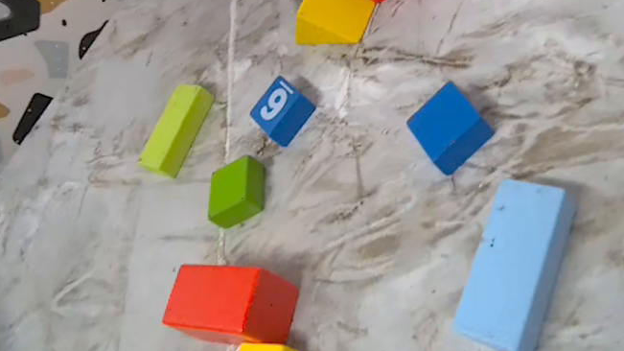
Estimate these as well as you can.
- Suppose the light blue block @ column 529, row 222 gets flicked horizontally so it crosses the whole picture before leaving. Does it go right or left?
- Left
- If you cut the picture in two and binned the half with the light blue block @ column 529, row 222, which half, left or right, did you bin?
- Right
